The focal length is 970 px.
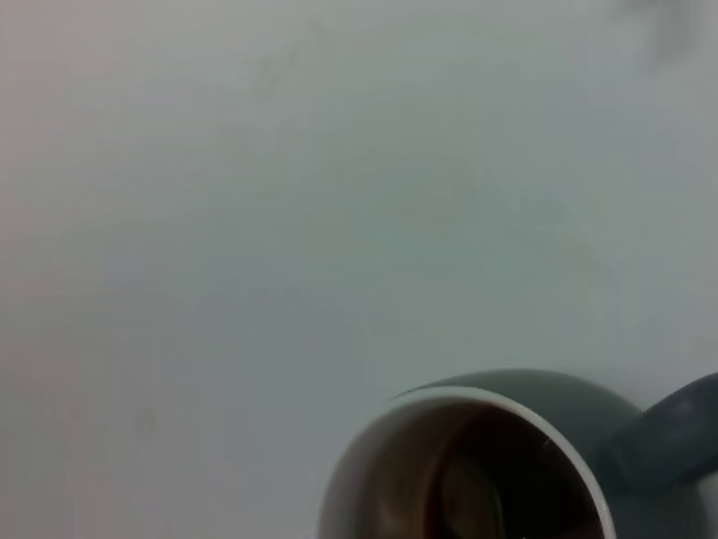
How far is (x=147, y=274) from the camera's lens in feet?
1.323

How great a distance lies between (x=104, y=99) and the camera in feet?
1.407

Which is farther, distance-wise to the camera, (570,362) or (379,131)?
(379,131)

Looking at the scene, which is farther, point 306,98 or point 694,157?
point 306,98

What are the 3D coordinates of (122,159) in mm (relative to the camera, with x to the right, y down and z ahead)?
(-102, -48, 419)

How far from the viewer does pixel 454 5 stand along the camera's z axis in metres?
0.351

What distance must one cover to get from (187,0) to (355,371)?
0.180 meters

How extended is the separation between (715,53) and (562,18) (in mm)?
52

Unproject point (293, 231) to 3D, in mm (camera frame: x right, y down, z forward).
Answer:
(-25, -15, 371)

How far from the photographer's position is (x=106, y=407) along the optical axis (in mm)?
404

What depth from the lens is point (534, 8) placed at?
13.20 inches

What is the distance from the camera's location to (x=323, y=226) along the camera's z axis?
36.4 cm

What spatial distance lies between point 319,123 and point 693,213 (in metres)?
0.143

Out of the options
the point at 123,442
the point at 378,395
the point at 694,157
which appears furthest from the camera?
the point at 123,442

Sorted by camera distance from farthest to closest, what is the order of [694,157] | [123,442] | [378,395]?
[123,442]
[378,395]
[694,157]

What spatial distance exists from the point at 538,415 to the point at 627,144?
0.122m

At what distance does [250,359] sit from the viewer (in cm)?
37.3

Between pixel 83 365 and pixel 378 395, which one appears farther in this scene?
pixel 83 365

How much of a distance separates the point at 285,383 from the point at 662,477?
0.167 m

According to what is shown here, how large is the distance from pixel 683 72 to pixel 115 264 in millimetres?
238

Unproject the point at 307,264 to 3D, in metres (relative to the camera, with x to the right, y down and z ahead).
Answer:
(-0.019, -0.002, 0.366)

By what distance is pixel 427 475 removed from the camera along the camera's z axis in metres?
0.291

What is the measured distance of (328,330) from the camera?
35.7 cm
